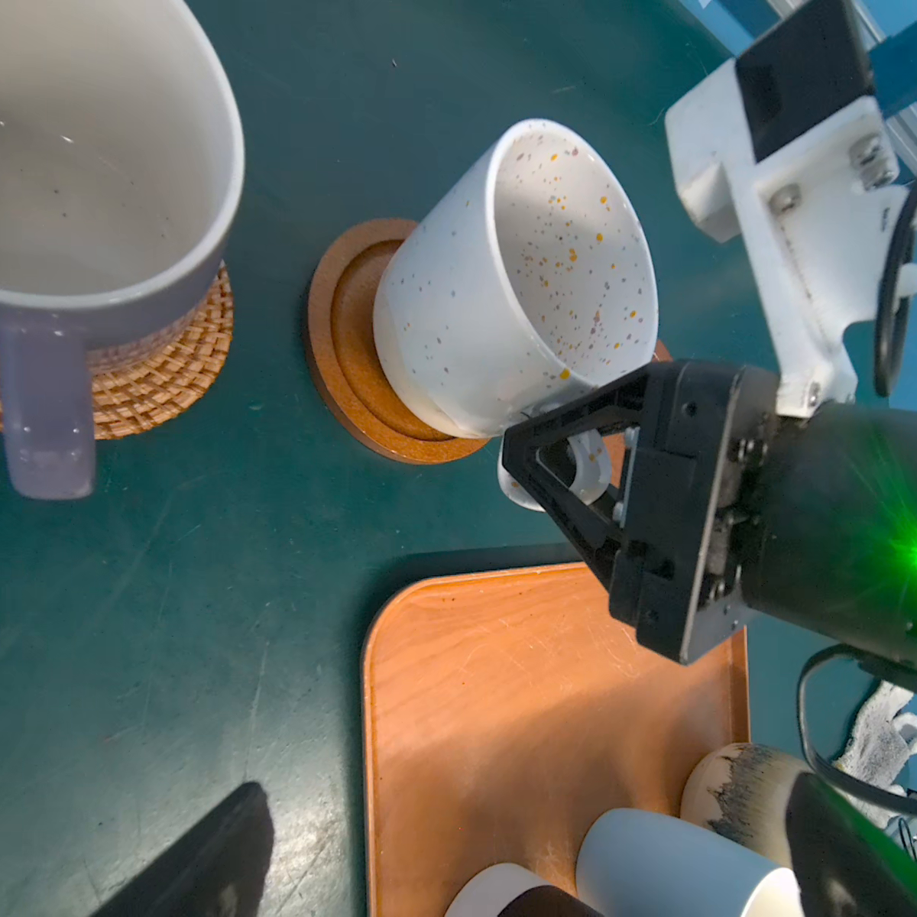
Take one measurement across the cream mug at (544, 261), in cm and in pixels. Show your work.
Actual size ≈ 10.8 cm
Endpoints: (375, 346), (636, 215)
Size in the image = sqrt((636 - 375)^2 + (346 - 215)^2) = 292 px
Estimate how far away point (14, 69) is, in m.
0.141
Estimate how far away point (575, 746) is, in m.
0.306
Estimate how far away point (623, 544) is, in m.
0.120
